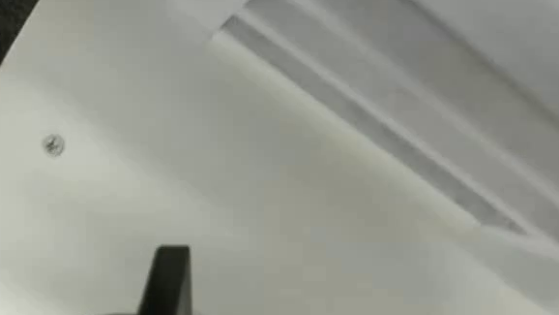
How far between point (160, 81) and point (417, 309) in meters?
0.153

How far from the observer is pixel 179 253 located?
14.8 centimetres

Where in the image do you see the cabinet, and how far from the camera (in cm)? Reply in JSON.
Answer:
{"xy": [95, 229], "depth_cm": 28.6}

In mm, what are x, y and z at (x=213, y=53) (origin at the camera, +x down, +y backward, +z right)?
(-42, -294, -27)

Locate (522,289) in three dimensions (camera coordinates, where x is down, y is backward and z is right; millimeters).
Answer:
(61, -331, 113)

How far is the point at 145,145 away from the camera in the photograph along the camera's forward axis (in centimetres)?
28.9

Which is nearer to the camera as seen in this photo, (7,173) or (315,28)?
(315,28)

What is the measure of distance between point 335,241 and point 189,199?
0.067 m

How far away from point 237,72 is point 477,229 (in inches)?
5.10

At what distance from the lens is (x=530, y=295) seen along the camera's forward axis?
0.332m

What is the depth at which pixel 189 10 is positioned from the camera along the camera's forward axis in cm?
28.2

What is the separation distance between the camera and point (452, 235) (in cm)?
32.3

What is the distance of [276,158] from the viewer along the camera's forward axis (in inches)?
11.91

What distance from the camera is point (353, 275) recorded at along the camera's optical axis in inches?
12.33

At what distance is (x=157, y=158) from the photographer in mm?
291

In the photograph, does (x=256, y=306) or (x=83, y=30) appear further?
(x=256, y=306)

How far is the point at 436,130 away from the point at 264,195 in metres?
0.093

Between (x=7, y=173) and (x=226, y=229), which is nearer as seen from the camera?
(x=7, y=173)
